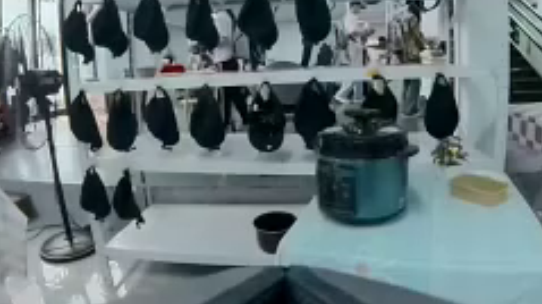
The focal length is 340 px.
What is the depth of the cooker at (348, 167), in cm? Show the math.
True size ≈ 22.9 cm
Opposite edges: (316, 167), (407, 167)
Apparent size = 407 − 316 = 91 px
Distance = focal length × true size ÷ apparent size = 340 × 22.9 ÷ 91 = 85.6 cm
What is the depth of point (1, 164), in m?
2.565
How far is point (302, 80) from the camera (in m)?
1.395
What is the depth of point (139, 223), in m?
1.505
